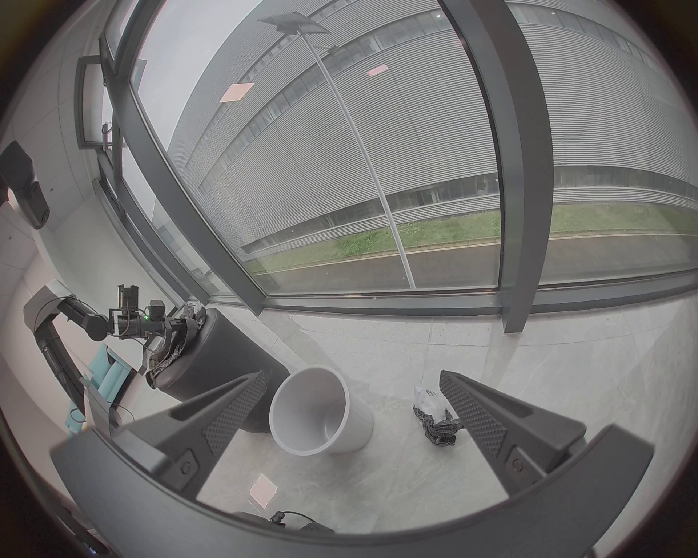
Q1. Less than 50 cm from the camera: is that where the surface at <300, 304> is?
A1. no

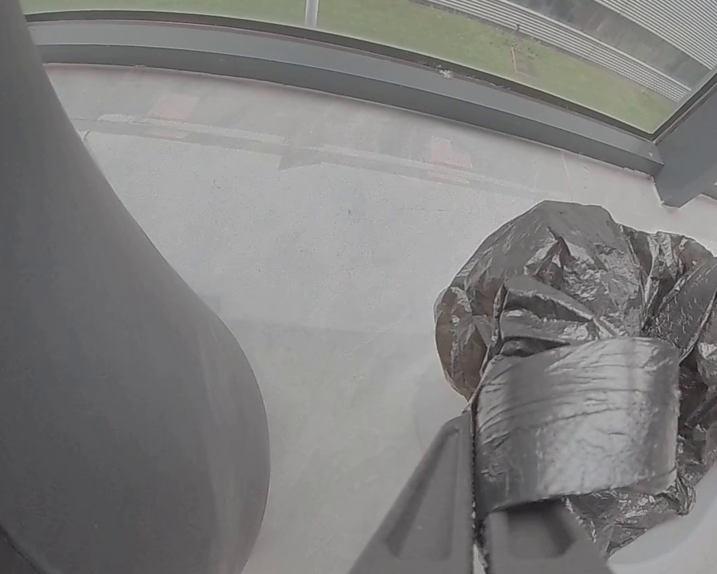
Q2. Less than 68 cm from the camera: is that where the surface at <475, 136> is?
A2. yes

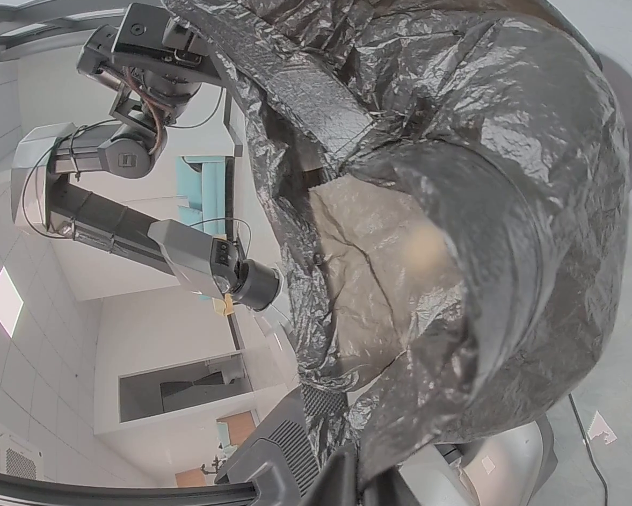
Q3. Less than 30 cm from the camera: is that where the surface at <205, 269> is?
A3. no

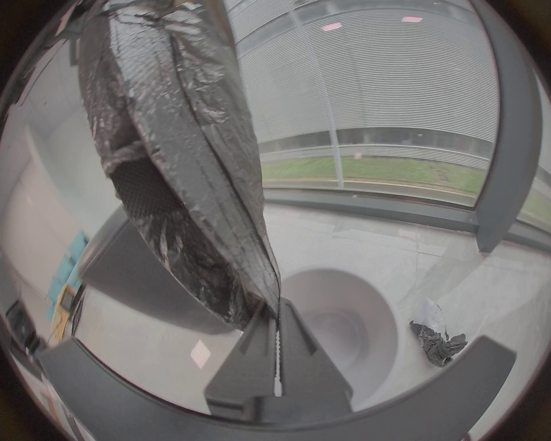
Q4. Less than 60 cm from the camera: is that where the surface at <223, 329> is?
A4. yes

